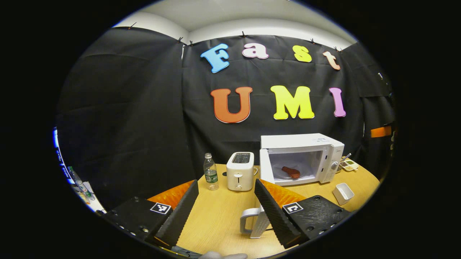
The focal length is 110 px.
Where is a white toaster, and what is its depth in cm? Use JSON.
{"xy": [240, 163], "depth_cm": 46.6}
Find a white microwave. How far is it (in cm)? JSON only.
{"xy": [283, 149], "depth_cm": 39.0}
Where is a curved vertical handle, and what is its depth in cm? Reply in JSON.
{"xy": [250, 212], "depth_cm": 15.0}
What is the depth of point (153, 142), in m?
0.607
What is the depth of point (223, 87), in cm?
78.4
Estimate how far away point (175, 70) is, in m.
0.692
